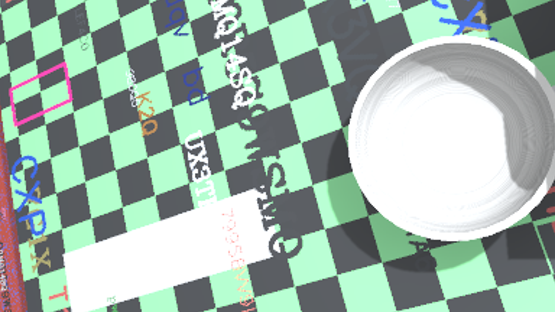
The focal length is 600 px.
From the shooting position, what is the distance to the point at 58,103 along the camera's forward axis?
350 millimetres

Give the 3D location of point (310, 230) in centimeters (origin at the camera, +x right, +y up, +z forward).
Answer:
(1.5, -3.4, 27.9)

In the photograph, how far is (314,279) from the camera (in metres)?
0.275

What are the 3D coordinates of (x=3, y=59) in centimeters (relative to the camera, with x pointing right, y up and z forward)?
(-17.1, 6.0, 37.2)

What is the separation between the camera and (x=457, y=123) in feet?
0.839

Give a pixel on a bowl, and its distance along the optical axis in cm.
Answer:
[455,138], 25.5 cm

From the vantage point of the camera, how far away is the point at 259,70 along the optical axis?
30.1cm

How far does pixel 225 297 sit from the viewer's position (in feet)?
0.953

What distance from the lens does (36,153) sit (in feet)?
1.150

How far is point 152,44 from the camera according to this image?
1.080 feet

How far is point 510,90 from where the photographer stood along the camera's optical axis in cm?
24.5
